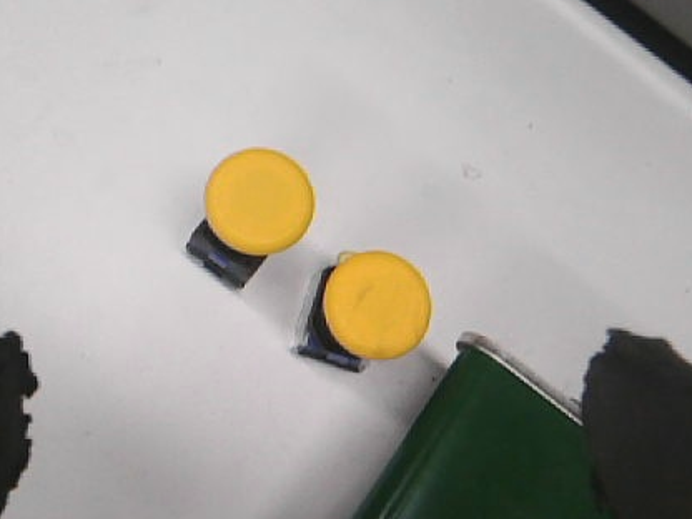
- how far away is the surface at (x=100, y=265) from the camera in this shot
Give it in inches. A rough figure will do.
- 13 inches from the camera.
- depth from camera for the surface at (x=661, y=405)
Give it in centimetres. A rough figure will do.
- About 9 centimetres.
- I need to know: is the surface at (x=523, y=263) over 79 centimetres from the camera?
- no
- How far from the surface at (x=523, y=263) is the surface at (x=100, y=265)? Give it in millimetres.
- Straight line: 187 millimetres.
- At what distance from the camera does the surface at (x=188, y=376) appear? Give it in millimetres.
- I'd say 333 millimetres.
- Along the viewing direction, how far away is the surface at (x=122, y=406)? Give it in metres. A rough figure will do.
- Estimated at 0.32 metres.
